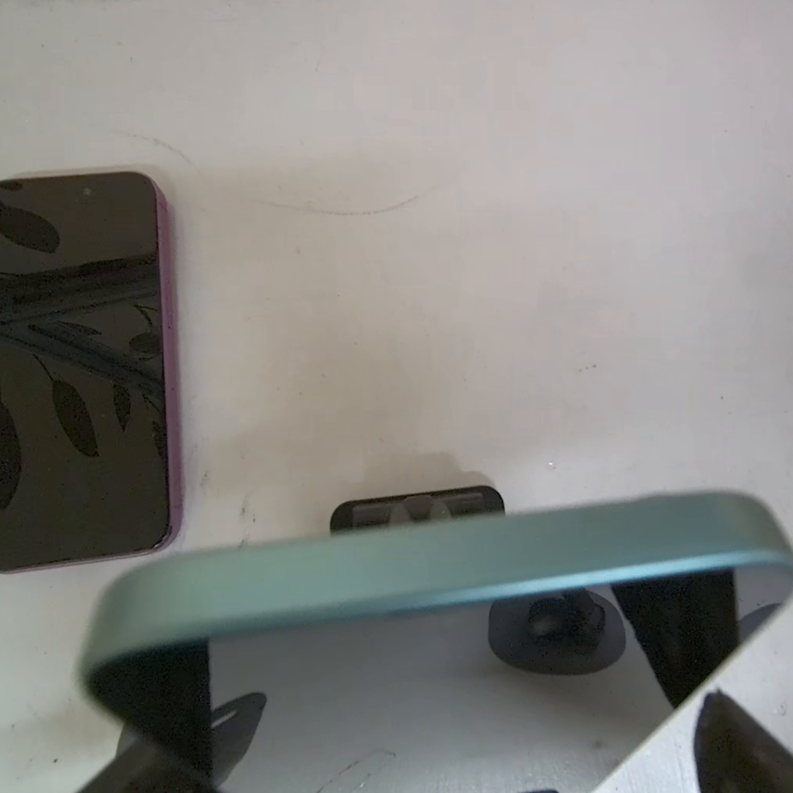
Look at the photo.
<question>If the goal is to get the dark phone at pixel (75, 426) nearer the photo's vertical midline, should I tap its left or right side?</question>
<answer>Left.</answer>
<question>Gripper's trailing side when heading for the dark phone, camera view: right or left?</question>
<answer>Right.</answer>
